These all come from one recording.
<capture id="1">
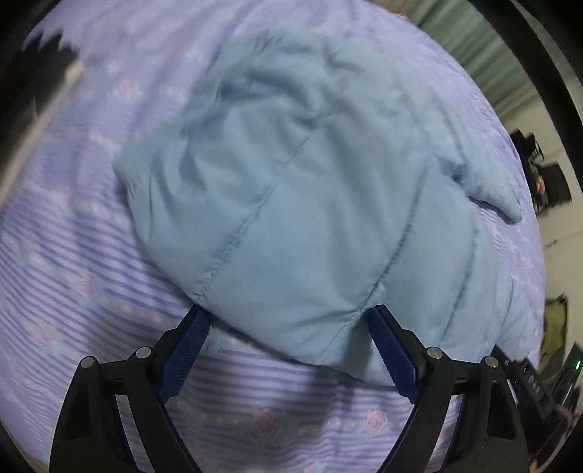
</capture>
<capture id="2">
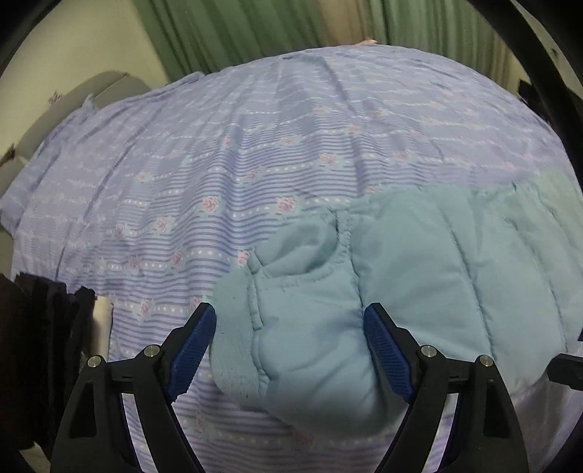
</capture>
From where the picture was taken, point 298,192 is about 21 centimeters away.
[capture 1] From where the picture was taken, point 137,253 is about 10 centimeters away.
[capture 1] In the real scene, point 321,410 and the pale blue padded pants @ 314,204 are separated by 11 centimeters, point to point.
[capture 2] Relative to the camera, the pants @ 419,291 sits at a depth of 11 centimeters.
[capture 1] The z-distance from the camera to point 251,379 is 9 centimeters.
